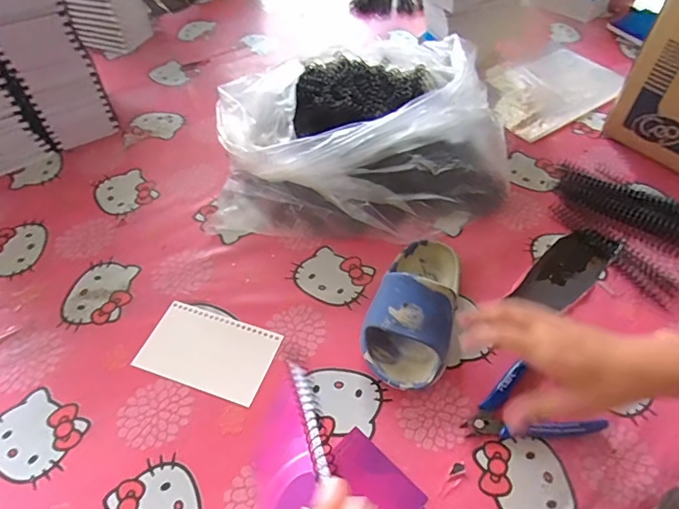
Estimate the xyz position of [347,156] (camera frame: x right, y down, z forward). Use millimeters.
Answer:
(9, -111, 520)

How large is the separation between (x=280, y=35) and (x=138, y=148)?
0.392m

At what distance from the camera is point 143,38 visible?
0.857m

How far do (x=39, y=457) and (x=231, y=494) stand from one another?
0.176 m

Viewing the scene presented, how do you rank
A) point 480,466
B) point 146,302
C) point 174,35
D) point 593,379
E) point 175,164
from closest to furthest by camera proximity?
point 593,379
point 480,466
point 146,302
point 175,164
point 174,35

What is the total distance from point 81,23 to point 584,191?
0.825 meters

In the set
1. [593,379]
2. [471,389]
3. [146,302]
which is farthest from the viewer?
[146,302]

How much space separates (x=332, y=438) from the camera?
40.9 centimetres

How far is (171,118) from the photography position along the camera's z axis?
717 mm

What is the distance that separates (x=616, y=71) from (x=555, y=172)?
1.041ft

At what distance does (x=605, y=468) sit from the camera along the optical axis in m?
0.388

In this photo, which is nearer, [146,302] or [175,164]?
[146,302]

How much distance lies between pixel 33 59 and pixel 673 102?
0.799 meters

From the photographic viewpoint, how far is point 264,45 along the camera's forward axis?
0.857 metres

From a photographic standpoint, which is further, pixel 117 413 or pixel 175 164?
pixel 175 164

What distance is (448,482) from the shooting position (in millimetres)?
385

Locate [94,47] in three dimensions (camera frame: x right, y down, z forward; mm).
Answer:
(-428, -363, 804)

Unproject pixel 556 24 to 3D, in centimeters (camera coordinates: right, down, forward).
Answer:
(40.9, -43.3, 86.6)

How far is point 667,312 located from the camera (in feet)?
1.573

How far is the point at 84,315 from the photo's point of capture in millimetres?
495

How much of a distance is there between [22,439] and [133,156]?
1.289 feet

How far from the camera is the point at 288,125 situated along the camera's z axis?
1.795 feet

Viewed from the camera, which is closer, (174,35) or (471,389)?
(471,389)
